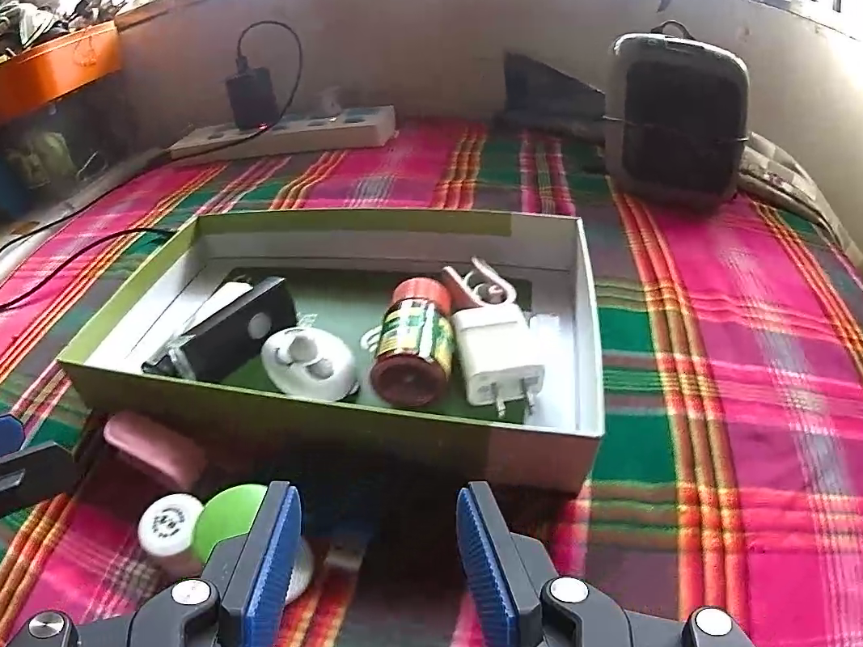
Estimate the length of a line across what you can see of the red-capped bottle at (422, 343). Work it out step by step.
Actual span ≈ 3.2 cm
Opposite edges: (376, 335), (454, 350)
Apparent span = √((454 - 376)² + (350 - 335)²) = 79 px
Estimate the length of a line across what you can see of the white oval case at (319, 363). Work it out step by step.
Actual span ≈ 4.3 cm
Opposite edges: (260, 354), (357, 370)
Apparent span = √((357 - 260)² + (370 - 354)²) = 98 px
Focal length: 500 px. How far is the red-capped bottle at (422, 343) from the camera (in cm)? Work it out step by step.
Distance = focal length · actual span / apparent span = 500 · 3.2 / 79 = 20.3 cm
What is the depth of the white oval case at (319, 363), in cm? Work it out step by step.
Distance = focal length · actual span / apparent span = 500 · 4.3 / 98 = 21.9 cm
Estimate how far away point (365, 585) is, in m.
0.158
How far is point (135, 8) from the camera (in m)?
0.505
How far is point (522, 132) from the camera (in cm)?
46.8
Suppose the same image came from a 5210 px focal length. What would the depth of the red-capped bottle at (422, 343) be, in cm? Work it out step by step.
Distance = focal length · actual span / apparent span = 5210 · 3.2 / 79 = 211.0 cm
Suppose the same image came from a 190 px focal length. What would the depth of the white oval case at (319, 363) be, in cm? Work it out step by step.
Distance = focal length · actual span / apparent span = 190 · 4.3 / 98 = 8.3 cm
